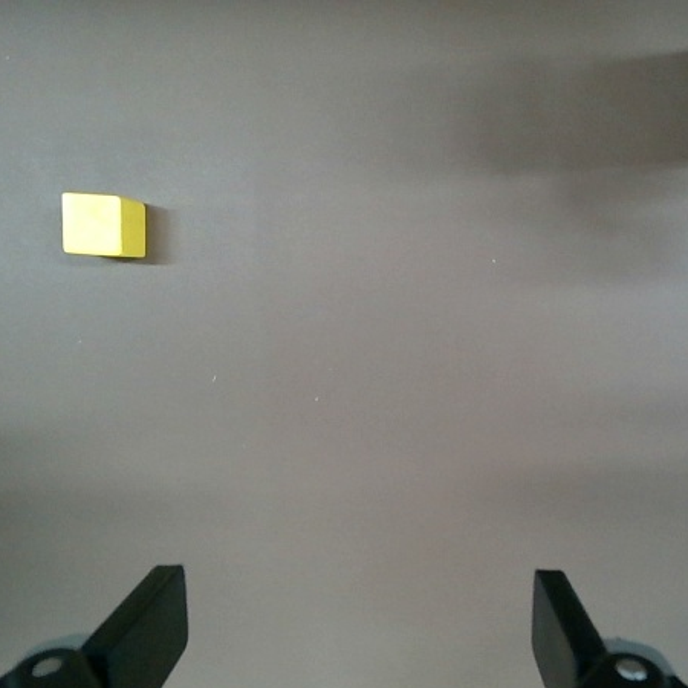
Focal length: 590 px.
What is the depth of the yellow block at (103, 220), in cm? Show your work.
Actual size ~ 4.8 cm
Edges: (103, 194), (103, 254)
Size in pixels = 254 - 194 = 60 px
Depth = focal length * actual size / size in pixels = 590 * 4.8 / 60 = 47.2 cm
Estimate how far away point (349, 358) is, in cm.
54.9
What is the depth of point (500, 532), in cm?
57.1
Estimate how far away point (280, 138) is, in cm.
52.1
